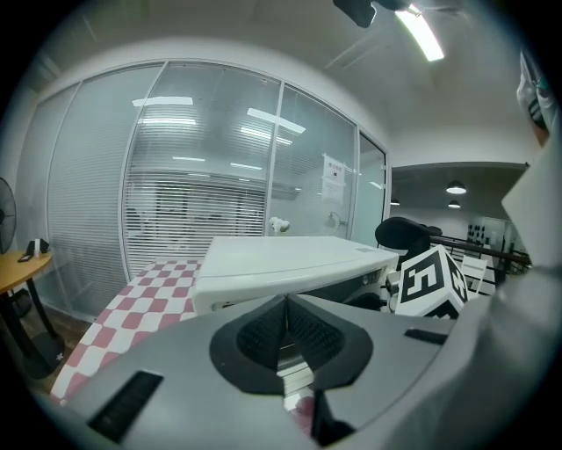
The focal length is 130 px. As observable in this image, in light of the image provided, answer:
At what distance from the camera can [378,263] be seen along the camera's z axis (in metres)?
0.22

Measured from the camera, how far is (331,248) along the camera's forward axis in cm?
30.0

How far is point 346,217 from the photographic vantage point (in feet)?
4.64

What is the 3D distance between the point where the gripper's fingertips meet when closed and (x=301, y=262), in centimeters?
9.2

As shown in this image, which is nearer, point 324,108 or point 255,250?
point 255,250

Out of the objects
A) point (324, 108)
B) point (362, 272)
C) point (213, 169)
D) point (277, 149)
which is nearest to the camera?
point (362, 272)

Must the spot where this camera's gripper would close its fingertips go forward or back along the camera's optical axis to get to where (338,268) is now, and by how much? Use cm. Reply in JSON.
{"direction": "forward", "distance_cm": 7.0}

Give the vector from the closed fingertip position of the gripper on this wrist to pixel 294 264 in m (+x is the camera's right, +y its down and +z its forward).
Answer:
(0.011, 0.004, 0.077)

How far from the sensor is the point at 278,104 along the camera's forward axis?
0.91 meters

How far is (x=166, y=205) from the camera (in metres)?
0.70

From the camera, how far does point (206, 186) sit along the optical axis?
2.637 ft

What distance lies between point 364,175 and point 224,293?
1.96m

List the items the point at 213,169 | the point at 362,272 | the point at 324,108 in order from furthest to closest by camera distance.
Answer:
the point at 324,108 → the point at 213,169 → the point at 362,272

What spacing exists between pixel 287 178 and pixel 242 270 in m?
1.00

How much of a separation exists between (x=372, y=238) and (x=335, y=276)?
6.799 ft

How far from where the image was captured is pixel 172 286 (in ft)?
1.49

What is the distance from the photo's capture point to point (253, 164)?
0.92 meters

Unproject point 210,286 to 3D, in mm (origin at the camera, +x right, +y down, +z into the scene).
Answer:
(-68, 58, 111)

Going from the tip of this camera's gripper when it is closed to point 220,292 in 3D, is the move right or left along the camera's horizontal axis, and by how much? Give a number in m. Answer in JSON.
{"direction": "left", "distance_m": 0.065}

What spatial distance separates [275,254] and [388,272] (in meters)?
0.27

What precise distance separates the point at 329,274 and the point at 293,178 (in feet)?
3.33

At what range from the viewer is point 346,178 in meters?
1.35

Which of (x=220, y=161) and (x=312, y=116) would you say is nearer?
(x=220, y=161)

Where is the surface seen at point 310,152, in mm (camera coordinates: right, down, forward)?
(263, -671, 1106)

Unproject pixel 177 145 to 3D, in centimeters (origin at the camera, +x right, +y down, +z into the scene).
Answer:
(-70.0, -54.2, 67.5)

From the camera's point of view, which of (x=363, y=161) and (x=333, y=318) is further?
(x=363, y=161)

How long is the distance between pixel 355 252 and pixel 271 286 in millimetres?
219
